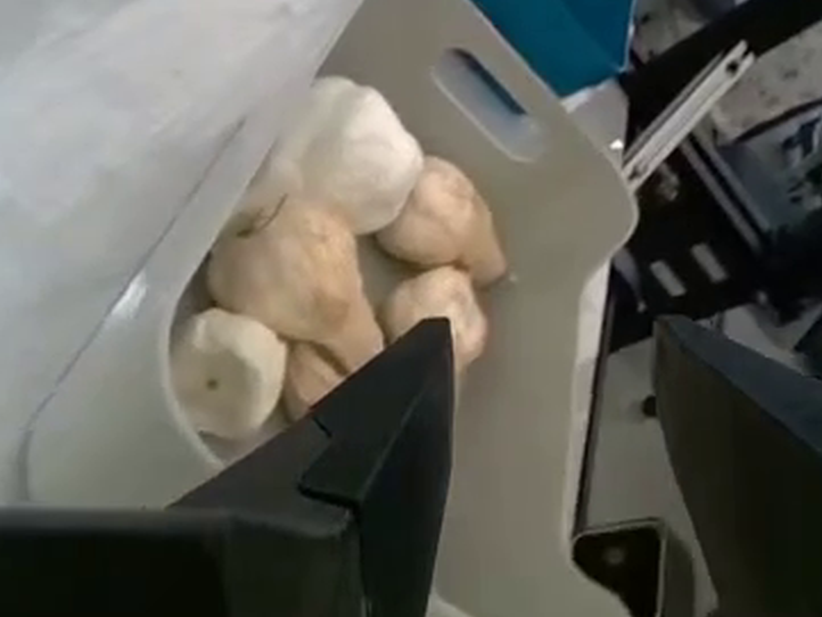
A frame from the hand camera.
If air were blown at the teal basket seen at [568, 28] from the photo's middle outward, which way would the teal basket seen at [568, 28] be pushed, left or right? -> right
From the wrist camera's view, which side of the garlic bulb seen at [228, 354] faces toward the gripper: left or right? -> right
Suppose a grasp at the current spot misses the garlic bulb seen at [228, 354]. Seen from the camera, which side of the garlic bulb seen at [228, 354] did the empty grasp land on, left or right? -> right
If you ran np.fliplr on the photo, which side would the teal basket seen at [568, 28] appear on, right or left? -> left
